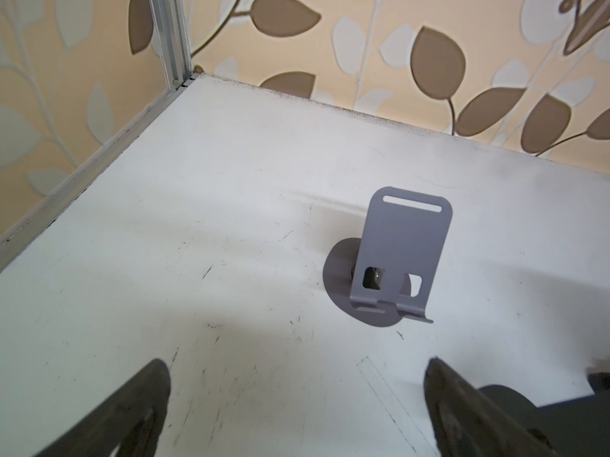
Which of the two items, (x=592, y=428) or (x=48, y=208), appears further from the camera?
(x=48, y=208)

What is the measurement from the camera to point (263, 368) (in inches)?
7.16

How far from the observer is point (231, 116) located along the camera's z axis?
371 mm

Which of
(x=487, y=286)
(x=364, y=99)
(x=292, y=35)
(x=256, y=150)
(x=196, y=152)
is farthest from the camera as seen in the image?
(x=364, y=99)

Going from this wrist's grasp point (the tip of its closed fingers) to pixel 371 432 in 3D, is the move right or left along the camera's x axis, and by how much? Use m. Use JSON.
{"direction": "right", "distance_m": 0.047}

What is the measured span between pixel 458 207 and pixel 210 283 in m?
0.31

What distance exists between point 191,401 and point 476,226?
0.34 m

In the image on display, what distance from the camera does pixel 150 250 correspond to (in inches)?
8.70

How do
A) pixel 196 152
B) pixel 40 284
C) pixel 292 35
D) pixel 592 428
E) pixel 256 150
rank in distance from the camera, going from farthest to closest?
1. pixel 292 35
2. pixel 256 150
3. pixel 196 152
4. pixel 40 284
5. pixel 592 428

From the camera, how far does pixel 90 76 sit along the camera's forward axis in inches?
12.14

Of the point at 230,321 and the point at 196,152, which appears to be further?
the point at 196,152

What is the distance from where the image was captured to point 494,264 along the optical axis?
28.4 centimetres

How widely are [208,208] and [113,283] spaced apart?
0.10 metres

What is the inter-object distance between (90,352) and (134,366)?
0.03 metres

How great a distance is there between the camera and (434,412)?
0.09 meters

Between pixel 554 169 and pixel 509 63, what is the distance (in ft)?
0.61

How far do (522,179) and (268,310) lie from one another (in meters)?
0.43

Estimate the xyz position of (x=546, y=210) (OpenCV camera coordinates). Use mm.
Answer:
(336, -24, 365)

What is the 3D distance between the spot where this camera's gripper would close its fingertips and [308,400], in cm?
10.1

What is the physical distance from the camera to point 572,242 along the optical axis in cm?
33.1

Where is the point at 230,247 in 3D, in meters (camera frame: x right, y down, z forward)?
(-0.070, 0.017, 0.238)

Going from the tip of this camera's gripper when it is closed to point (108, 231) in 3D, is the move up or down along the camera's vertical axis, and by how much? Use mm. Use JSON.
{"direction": "up", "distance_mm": 48}

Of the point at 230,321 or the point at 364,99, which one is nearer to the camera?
the point at 230,321

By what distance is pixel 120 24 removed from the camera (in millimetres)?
335

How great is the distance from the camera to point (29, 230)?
257 millimetres

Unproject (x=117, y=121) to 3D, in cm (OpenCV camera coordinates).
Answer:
(-27.5, -14.7, 36.5)

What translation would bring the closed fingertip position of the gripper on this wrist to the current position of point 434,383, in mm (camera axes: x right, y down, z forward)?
(47, -1, -6)
